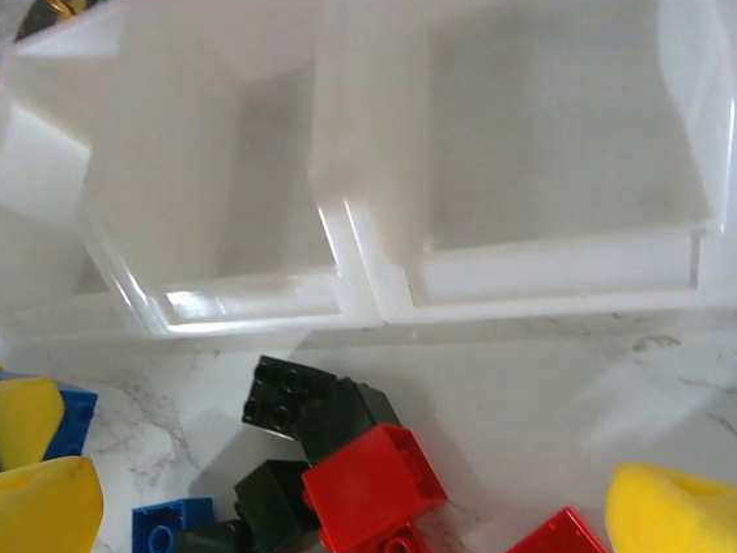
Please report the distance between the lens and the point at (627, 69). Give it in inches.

8.9

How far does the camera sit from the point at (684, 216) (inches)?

7.8

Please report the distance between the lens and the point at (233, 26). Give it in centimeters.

28.7

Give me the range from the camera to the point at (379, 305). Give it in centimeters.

20.3

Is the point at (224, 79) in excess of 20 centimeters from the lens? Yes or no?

Yes.

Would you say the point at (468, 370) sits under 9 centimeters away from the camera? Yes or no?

No.

